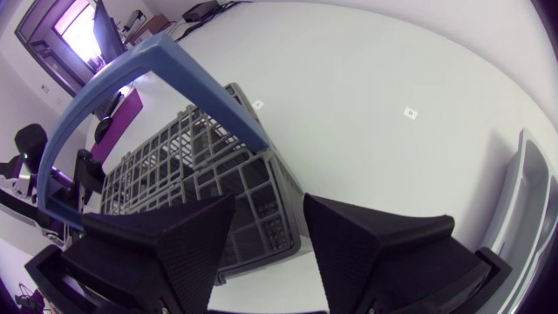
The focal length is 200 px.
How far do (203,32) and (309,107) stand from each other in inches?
23.47

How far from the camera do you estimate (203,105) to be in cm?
9.5

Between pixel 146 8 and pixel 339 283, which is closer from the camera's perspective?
pixel 339 283

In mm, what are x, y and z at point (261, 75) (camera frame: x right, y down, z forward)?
(-17, -133, 352)

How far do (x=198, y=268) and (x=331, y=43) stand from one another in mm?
394

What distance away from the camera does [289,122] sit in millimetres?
276

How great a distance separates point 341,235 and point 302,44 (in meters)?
0.381

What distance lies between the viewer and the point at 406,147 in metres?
0.197

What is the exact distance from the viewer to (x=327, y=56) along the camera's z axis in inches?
12.50

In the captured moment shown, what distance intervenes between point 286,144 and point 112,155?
54.2 centimetres

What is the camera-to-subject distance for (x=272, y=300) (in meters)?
0.169

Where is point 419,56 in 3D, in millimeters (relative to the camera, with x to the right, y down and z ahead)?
(261, -159, 247)

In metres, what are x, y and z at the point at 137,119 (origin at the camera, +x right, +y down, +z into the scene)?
(-0.391, -0.079, 0.482)

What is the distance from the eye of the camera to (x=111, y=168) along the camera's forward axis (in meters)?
0.427

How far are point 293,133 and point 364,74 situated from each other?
5.91 inches

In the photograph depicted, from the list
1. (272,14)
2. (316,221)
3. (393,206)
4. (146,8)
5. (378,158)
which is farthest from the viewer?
(146,8)

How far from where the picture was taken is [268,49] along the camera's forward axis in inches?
15.40

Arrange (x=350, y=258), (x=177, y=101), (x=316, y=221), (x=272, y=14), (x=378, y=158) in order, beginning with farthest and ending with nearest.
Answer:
(x=272, y=14) > (x=177, y=101) > (x=378, y=158) > (x=316, y=221) > (x=350, y=258)

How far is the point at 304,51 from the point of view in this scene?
34.5 centimetres

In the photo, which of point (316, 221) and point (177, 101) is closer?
point (316, 221)

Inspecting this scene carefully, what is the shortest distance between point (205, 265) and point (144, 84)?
0.756m

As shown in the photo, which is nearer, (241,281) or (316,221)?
(316,221)

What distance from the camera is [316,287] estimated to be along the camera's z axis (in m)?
0.163
